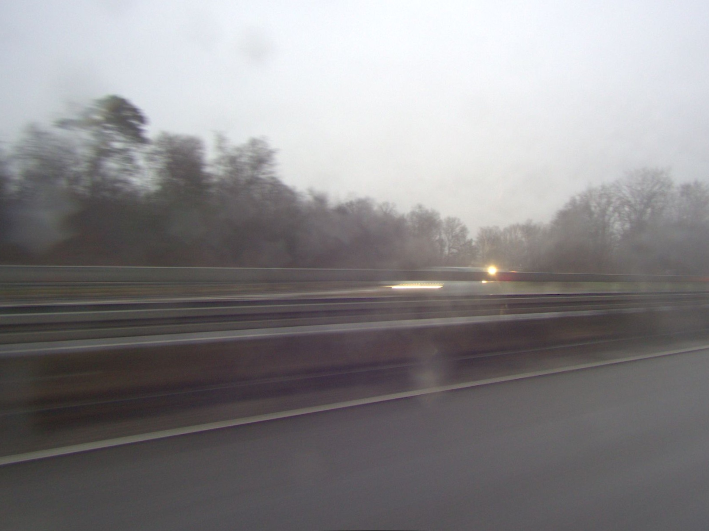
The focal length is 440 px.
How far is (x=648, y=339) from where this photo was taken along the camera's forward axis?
31.2 feet

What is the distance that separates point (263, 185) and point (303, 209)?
14.9 feet

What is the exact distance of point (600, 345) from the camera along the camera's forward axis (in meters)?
8.46

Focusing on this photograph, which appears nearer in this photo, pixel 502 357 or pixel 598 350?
pixel 502 357

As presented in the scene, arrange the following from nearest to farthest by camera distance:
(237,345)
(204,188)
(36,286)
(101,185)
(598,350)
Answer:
(36,286)
(237,345)
(598,350)
(204,188)
(101,185)

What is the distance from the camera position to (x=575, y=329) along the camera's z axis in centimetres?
884

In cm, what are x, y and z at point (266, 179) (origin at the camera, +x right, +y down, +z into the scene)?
(-820, -778, 4158)

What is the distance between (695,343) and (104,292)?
10.7 m

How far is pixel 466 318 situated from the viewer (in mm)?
9735

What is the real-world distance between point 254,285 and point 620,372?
17.8 feet

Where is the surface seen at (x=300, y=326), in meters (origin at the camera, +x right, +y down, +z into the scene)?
(-0.82, 0.91, 6.79)

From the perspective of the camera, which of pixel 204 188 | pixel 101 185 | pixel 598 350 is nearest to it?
pixel 598 350

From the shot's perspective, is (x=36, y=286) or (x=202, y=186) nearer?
(x=36, y=286)

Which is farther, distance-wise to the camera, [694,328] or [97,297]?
[694,328]

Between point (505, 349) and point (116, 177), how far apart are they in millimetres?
45005

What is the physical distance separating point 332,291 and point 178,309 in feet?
7.69

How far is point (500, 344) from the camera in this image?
294 inches

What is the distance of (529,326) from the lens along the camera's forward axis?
29.2 ft

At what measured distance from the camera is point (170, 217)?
34.5 m

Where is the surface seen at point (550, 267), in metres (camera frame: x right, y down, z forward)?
(4.50, 0.04, 9.80)

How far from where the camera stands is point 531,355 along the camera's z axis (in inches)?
292

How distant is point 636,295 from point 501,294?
436 cm

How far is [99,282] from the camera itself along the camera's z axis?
215 inches
